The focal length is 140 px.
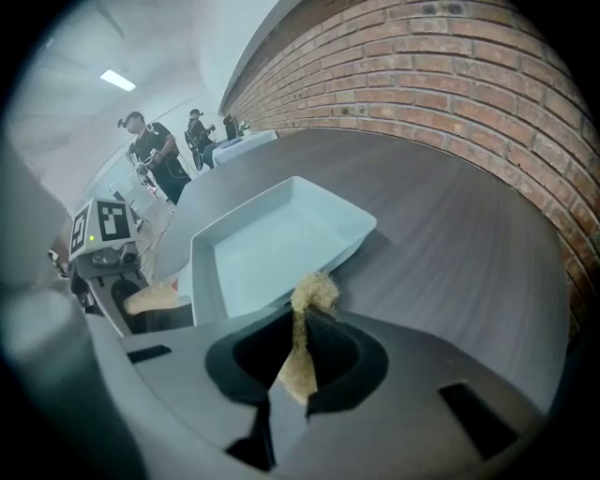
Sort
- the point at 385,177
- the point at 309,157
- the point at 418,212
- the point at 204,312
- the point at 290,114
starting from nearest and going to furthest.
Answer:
the point at 204,312, the point at 418,212, the point at 385,177, the point at 309,157, the point at 290,114

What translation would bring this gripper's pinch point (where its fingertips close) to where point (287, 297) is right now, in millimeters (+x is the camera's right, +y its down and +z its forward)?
(-3, 1, 11)

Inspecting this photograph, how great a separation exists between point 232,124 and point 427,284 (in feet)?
10.10

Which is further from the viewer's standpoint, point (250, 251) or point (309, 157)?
point (309, 157)

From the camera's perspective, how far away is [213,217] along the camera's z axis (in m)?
0.28

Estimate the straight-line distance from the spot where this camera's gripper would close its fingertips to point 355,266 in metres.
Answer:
0.08

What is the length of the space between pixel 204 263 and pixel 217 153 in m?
1.31

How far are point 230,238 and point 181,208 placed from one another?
343 millimetres

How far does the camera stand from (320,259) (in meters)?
0.16

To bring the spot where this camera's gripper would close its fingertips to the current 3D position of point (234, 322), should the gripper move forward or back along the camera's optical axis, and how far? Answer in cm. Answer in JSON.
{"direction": "back", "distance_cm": 3.2}

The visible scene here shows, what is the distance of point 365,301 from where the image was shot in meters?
0.12

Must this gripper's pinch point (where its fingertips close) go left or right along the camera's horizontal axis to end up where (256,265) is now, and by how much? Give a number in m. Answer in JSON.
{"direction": "left", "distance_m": 0.046}

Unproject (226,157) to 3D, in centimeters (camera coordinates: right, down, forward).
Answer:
(-61.6, -67.3, 104.9)

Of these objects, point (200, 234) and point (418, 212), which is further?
point (200, 234)

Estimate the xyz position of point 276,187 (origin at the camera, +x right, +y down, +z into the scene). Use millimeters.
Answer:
(-36, -79, 219)

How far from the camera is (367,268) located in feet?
0.46

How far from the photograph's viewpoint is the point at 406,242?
0.14 meters

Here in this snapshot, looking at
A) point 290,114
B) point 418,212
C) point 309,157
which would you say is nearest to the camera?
point 418,212

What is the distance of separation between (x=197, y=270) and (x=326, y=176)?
282mm

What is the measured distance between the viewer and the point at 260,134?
3.751ft

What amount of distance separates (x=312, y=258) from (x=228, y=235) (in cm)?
14.6

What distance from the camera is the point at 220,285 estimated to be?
165mm

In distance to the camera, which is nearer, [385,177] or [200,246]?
[200,246]

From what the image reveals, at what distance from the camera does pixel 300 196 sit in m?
0.23

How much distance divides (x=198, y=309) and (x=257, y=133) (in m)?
1.64

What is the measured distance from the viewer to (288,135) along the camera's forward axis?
714 millimetres

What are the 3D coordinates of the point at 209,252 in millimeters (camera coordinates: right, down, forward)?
(-139, 25, 200)
